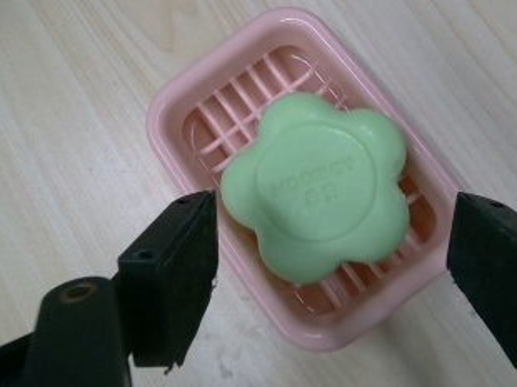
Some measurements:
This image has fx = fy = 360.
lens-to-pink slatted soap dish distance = 5.8 in
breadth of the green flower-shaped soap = 2.5 in
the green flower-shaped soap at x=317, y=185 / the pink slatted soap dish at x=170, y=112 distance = 2.8 in
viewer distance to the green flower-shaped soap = 4.5 in
